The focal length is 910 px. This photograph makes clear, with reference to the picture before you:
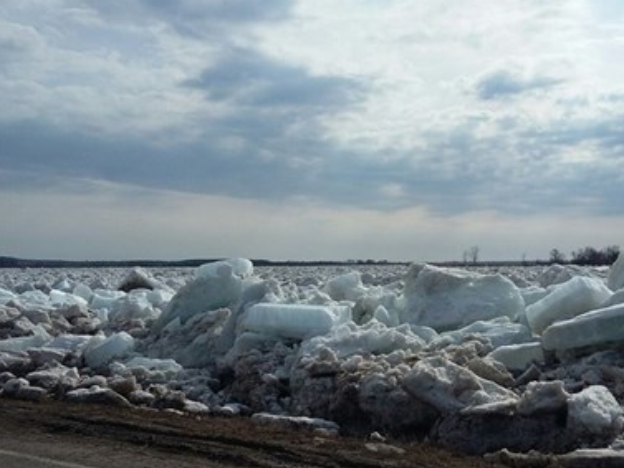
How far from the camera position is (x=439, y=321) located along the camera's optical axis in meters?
13.2

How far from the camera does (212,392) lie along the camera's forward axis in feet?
38.2

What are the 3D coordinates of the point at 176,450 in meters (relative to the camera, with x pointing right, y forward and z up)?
(-1.18, 7.99, -1.89)

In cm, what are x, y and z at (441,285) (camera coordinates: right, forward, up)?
(198, 1386, -79)

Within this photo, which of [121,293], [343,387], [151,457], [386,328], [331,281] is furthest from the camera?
[121,293]

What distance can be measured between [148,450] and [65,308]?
1122 cm

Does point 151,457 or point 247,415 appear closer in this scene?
point 151,457

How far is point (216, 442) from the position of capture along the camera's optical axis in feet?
27.2

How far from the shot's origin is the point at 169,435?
8.62m

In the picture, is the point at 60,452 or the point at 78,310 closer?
the point at 60,452

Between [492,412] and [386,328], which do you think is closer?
[492,412]

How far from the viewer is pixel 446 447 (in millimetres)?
8420

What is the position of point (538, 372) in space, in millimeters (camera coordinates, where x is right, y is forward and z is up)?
(2528, 9964, -1553)

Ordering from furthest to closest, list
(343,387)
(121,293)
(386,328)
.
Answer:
(121,293)
(386,328)
(343,387)

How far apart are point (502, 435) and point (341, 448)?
152 centimetres

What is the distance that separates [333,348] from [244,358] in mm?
1276

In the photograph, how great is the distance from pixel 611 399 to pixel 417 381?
198 cm

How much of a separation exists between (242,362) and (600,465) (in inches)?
222

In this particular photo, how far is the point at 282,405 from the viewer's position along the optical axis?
34.9ft

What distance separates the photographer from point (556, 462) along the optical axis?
7.35 m

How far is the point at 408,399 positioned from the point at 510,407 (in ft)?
4.04

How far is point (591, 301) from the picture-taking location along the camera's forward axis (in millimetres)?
11183

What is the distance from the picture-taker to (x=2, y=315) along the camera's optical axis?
1669cm
